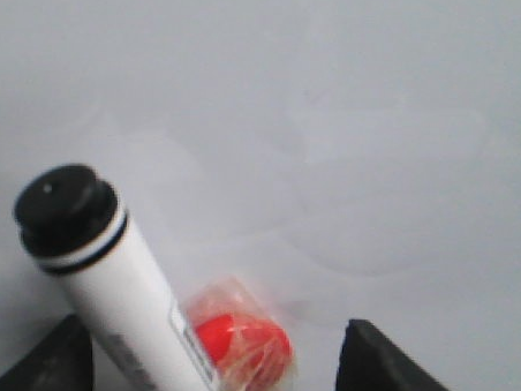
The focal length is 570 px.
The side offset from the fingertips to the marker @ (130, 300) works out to 1.4 centimetres to the left.
